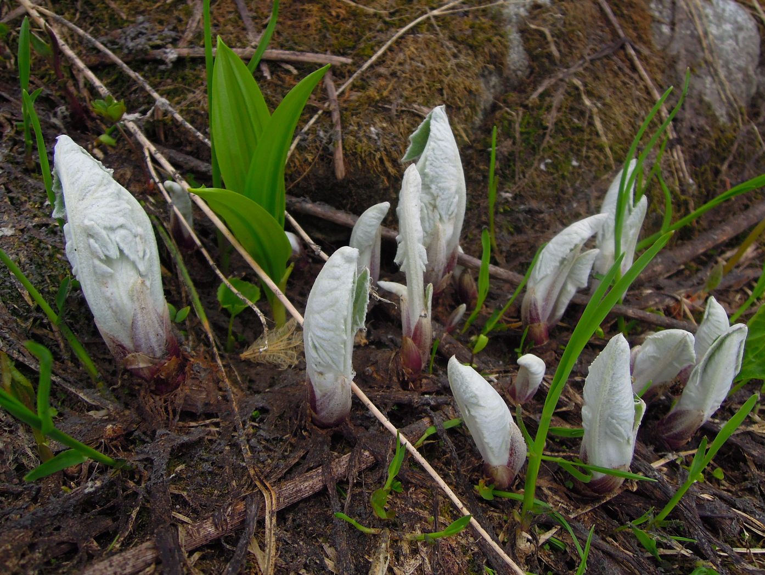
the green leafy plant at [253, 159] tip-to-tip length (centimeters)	13.4
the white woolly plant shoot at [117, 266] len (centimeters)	10.0
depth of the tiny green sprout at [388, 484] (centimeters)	23.5
